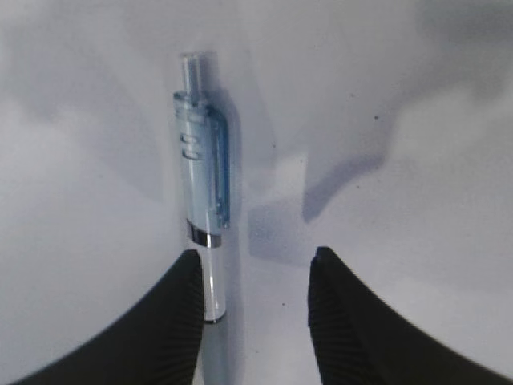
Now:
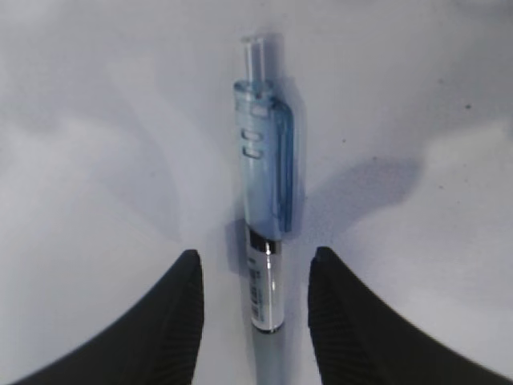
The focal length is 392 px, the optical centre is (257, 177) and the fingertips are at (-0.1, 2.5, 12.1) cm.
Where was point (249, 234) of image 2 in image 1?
[190, 229]
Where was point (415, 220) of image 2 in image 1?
[341, 217]
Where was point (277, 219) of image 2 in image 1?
[216, 215]
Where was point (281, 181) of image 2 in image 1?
[219, 181]
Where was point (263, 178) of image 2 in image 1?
[202, 178]
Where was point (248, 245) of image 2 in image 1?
[188, 238]
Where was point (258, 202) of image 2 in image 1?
[198, 200]
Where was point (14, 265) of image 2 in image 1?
out of view
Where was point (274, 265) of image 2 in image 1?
[216, 259]
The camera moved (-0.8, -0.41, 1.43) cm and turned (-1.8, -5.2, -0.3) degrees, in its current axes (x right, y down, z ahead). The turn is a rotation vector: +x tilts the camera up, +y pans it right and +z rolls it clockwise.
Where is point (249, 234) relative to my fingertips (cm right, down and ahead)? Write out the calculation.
In image 1: (190, 229)
Lens distortion: small
With the camera's turn undone = (190, 229) rotated by (1.8, 5.2, 0.3) degrees = (226, 216)
Parallax in x = 226 - 249 = -23 px
Pixels from centre = 226 - 257 = -31 px
Depth = (focal length * move right - pixels from centre * move ahead) / parallax = (392 * (-0.8) - (-31) * 1.43) / (-23) = (-313.6 - (-44.33)) / (-23) = -269.27 / (-23) = 11.7 cm
Right of the camera = (x - centre x) * depth / focal length = (249 - 257) * 11.7 / 392 = -0.2 cm
Down from the camera = (y - centre y) * depth / focal length = (234 - 177) * 11.7 / 392 = 1.7 cm
Offset = (right, down, depth) - fingertips = (-0.2, 1.7, 11.7) - (-0.1, 2.5, 12.1) = (-0.1, -0.8, -0.4) cm
Would closing now pinch that exact spot? yes
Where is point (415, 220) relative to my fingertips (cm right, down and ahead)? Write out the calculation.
In image 1: (341, 217)
Lens distortion: small
With the camera's turn undone = (341, 217) rotated by (1.8, 5.2, 0.3) degrees = (379, 206)
Parallax in x = 379 - 415 = -36 px
Pixels from centre = 379 - 257 = 122 px
Depth = (focal length * move right - pixels from centre * move ahead) / parallax = (392 * (-0.8) - 122 * 1.43) / (-36) = (-313.6 - 174.46) / (-36) = -488.06 / (-36) = 13.6 cm
Right of the camera = (x - centre x) * depth / focal length = (415 - 257) * 13.6 / 392 = 5.5 cm
Down from the camera = (y - centre y) * depth / focal length = (220 - 177) * 13.6 / 392 = 1.5 cm
Offset = (right, down, depth) - fingertips = (5.5, 1.5, 13.6) - (-0.1, 2.5, 12.1) = (5.6, -1.0, 1.5) cm
Would closing now pinch that exact spot? no
